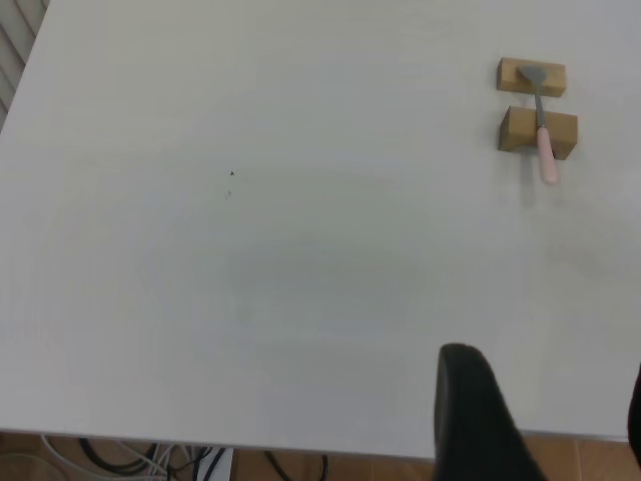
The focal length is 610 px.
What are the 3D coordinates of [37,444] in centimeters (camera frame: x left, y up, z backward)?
(63.8, -43.4, -136.5)

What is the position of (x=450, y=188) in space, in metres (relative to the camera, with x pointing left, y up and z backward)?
(-0.113, 0.054, -0.562)

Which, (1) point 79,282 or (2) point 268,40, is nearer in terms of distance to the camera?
(1) point 79,282

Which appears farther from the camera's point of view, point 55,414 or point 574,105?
point 574,105

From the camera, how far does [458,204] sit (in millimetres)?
555

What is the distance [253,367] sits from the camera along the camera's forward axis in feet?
1.592

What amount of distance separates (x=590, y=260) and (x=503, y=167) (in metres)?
0.114

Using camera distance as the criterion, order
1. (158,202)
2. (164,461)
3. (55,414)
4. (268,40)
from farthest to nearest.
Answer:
(164,461) → (268,40) → (158,202) → (55,414)

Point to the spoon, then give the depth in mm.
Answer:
[542, 131], 550 mm

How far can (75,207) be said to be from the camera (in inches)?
21.61

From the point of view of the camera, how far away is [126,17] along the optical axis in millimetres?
654

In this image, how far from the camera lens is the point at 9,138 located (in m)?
0.582

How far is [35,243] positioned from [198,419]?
21.4cm

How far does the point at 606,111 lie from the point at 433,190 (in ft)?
0.648

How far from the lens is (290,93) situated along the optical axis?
0.610 m

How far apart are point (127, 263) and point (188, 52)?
0.241m

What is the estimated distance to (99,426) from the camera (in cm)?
46.3

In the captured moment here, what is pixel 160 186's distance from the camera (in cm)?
56.0
